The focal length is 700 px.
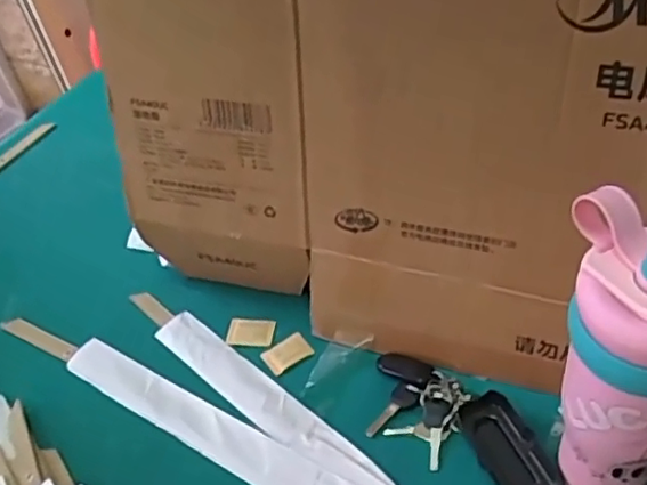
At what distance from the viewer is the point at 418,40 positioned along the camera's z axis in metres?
0.557

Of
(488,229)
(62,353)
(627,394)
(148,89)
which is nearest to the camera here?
(627,394)

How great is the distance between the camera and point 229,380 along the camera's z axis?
0.740 meters

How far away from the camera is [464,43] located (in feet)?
1.786

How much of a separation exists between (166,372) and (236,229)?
0.174 meters

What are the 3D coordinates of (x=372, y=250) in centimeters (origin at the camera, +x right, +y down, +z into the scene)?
(4.9, 0.8, 69.5)

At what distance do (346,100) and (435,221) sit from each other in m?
0.138

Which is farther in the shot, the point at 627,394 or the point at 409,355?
the point at 409,355

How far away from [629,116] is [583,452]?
26.3 cm

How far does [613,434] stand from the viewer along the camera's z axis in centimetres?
48.0

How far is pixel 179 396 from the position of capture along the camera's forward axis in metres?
0.736

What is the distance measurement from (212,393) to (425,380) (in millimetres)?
221

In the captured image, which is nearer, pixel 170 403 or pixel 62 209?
pixel 170 403

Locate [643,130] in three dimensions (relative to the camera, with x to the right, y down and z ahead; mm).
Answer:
(246, -86, 527)

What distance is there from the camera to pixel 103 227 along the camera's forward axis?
0.956 metres

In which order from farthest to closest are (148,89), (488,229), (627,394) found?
(148,89) > (488,229) > (627,394)

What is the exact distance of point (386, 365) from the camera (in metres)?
0.715

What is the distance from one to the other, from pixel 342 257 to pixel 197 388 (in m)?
0.207

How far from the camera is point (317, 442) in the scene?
67.0 centimetres

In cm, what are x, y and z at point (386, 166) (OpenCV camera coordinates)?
(5.7, -7.0, 63.8)

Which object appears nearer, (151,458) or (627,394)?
(627,394)

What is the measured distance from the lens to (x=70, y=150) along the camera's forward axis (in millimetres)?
1067

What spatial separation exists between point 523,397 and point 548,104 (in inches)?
11.84
